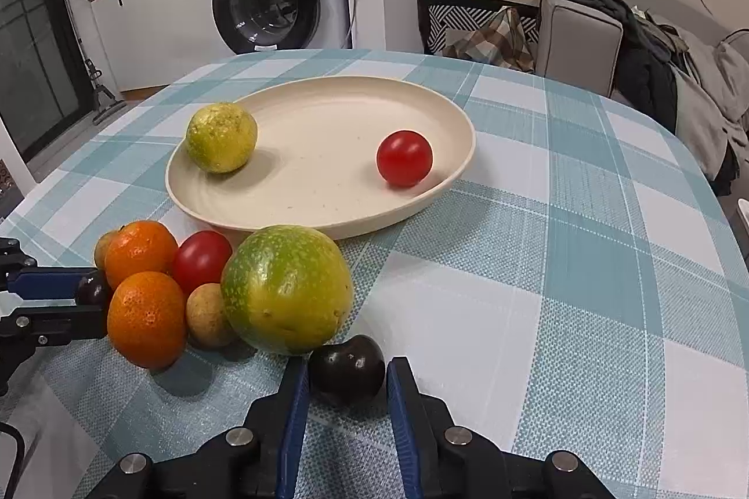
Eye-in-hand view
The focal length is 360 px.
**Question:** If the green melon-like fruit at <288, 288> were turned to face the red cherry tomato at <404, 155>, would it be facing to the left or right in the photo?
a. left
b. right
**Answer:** b

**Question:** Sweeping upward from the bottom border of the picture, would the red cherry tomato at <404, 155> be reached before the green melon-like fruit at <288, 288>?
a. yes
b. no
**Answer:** b

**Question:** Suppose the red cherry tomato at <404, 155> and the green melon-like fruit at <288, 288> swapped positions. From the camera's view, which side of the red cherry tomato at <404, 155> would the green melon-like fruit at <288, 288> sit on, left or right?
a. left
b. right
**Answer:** b

